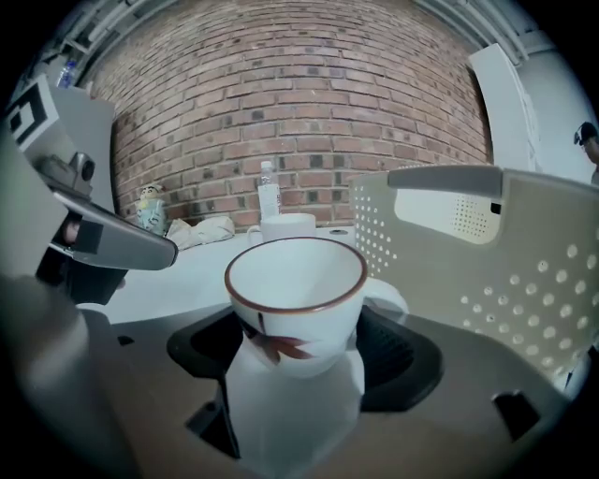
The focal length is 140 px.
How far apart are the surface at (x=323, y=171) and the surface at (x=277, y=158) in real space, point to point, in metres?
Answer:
0.157 metres
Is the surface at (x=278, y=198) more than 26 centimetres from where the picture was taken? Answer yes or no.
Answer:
Yes
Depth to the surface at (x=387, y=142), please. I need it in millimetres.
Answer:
408 millimetres
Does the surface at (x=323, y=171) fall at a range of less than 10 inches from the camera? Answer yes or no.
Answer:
No
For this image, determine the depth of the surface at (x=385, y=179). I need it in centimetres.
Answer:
9.6 centimetres
